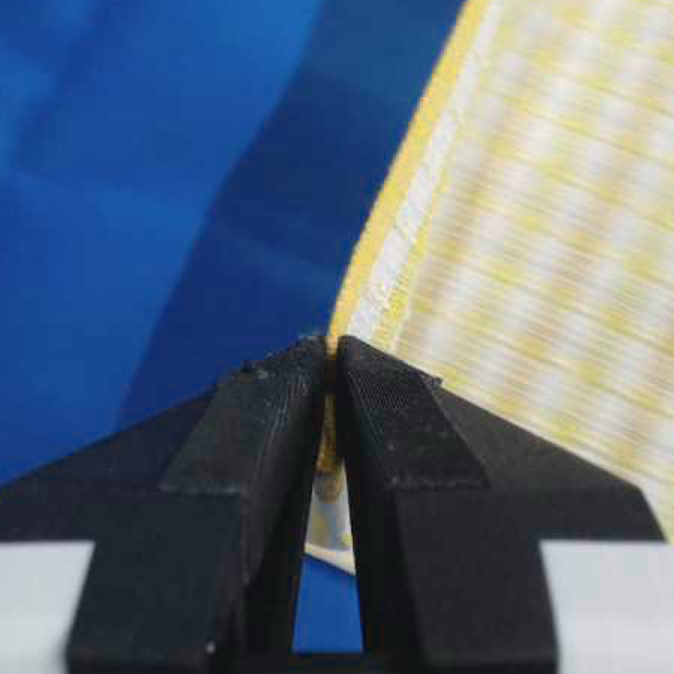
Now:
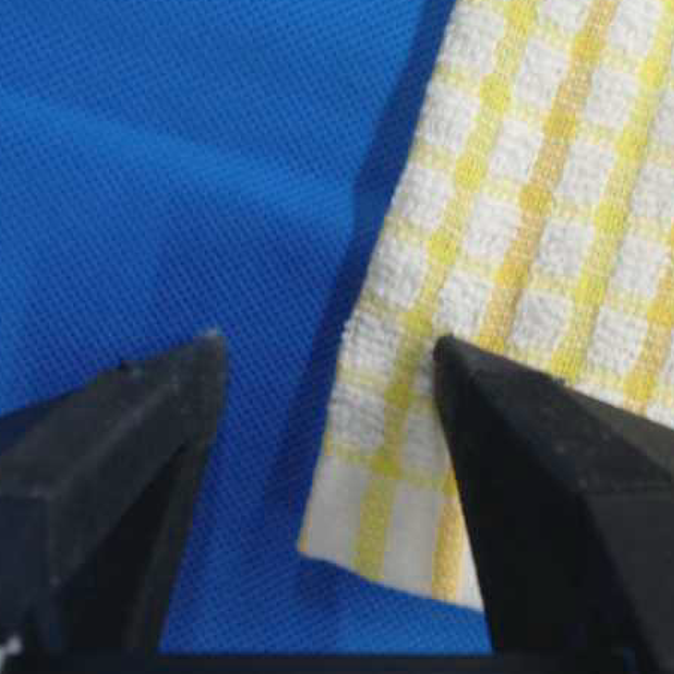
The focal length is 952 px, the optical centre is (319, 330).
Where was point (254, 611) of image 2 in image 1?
out of view
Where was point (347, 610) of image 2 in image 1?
out of view
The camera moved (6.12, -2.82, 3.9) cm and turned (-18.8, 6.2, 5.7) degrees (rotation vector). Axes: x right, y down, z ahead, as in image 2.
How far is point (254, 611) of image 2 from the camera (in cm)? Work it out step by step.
Same point in image 1: out of view, so can't triangulate
Depth by eye ≈ 16.1 cm
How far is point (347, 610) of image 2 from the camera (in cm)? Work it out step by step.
Same point in image 1: out of view, so can't triangulate
Depth by eye ≈ 16.2 cm
